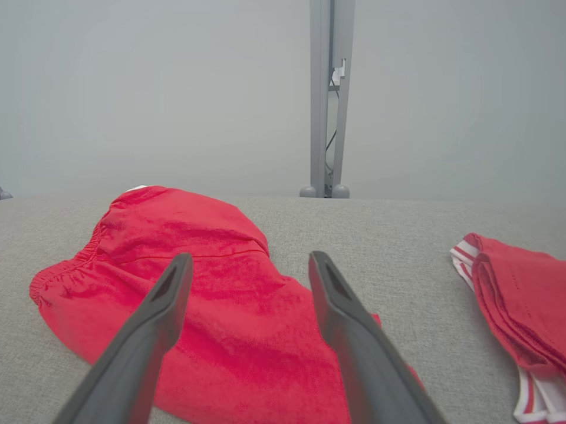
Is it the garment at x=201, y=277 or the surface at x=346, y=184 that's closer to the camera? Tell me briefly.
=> I'd say the garment at x=201, y=277.
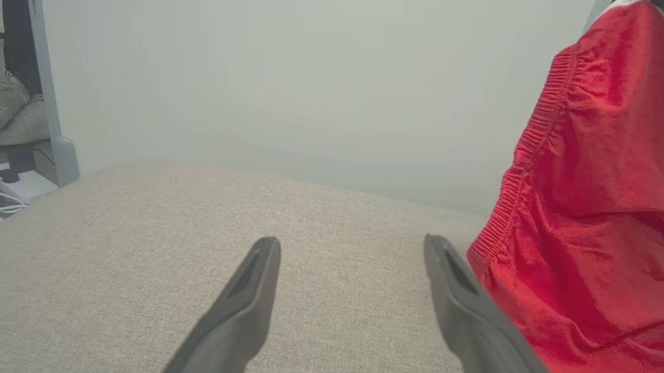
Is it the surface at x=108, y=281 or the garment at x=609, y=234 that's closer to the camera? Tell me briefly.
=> I'd say the garment at x=609, y=234.
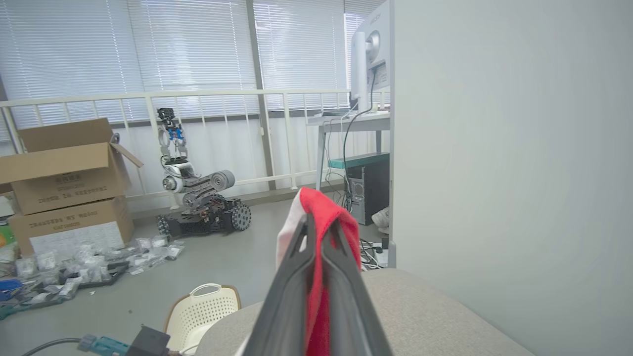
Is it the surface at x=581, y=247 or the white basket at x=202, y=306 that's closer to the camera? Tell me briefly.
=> I'd say the surface at x=581, y=247.
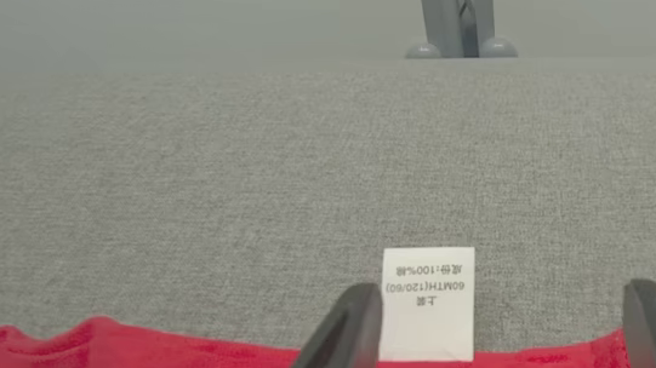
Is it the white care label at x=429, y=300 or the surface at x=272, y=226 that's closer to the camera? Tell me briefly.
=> I'd say the white care label at x=429, y=300.
